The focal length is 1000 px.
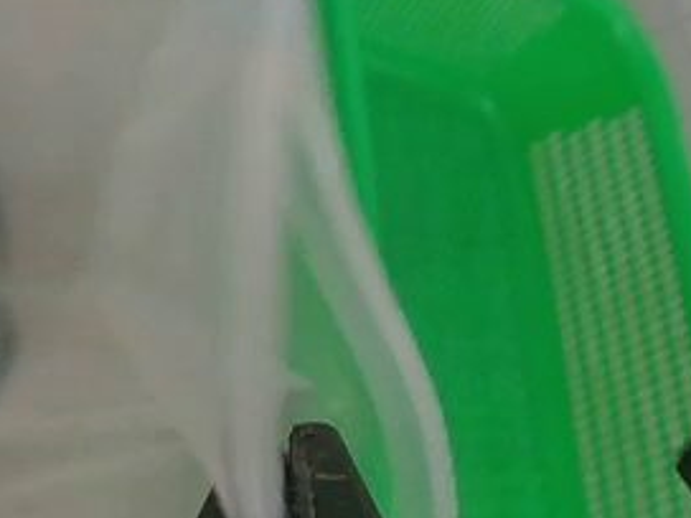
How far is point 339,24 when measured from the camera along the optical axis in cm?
39.0

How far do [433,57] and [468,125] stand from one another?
56 millimetres

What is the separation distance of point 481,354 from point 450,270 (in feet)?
0.154

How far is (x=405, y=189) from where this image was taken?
539 millimetres

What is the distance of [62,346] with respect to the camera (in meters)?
0.380

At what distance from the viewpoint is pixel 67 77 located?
0.407 metres

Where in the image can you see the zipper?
[265, 67]

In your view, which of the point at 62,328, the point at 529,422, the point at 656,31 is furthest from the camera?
the point at 656,31

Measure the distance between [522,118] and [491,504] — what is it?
0.220 meters

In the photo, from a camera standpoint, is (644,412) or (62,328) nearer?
(62,328)

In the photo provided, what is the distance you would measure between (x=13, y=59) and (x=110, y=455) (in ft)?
0.530

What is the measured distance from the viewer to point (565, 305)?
0.573 m

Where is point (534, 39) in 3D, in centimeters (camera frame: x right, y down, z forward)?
(10.7, -12.5, 56.3)

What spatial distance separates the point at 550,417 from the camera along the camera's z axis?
56.2 centimetres

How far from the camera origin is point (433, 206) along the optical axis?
551 millimetres

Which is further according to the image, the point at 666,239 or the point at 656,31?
the point at 656,31

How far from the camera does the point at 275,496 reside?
0.263ft

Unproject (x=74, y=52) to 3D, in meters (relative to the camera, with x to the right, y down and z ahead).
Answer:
(-0.116, -0.088, 0.413)
